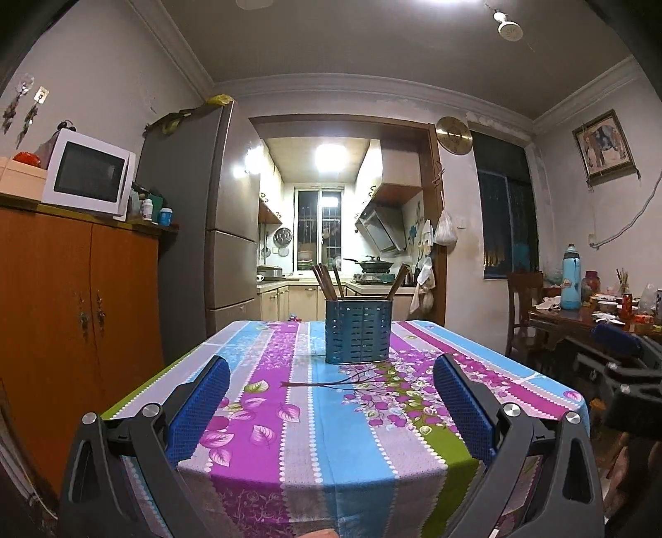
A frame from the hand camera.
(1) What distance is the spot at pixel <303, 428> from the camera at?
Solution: 291 mm.
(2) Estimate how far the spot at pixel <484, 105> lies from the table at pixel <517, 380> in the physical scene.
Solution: 2475 mm.
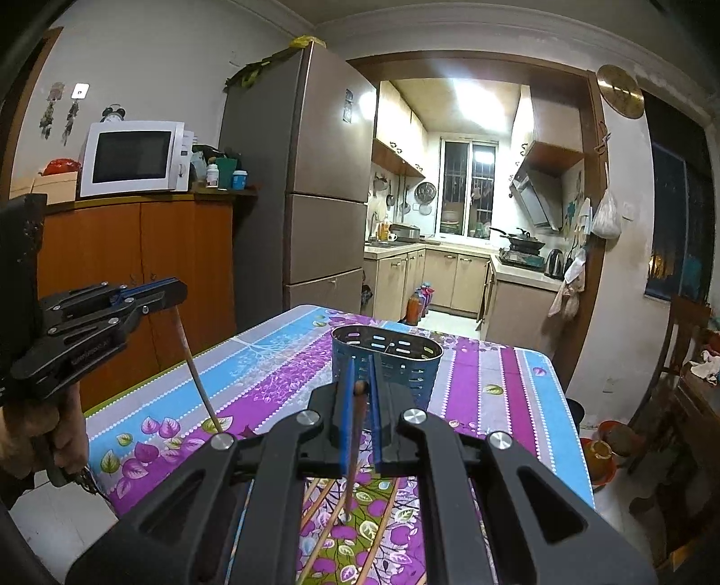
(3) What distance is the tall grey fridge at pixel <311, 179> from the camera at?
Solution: 986 mm.
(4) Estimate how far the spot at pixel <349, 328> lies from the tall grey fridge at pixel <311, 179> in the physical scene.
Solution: 782 mm.
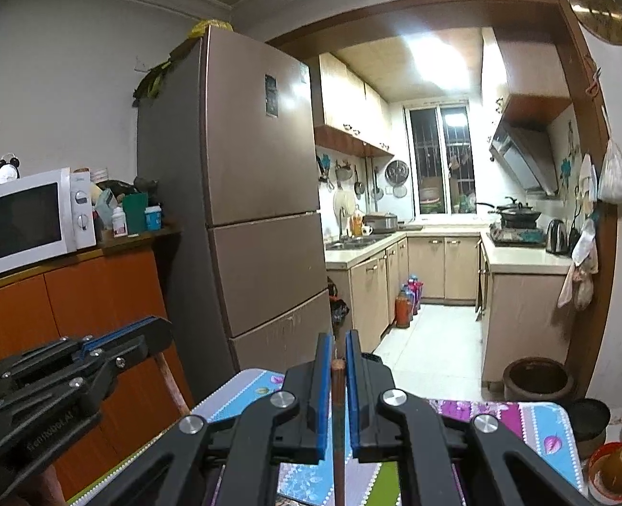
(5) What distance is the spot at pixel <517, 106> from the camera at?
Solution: 1188 mm.
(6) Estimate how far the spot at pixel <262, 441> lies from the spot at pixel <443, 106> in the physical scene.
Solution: 3656 mm.
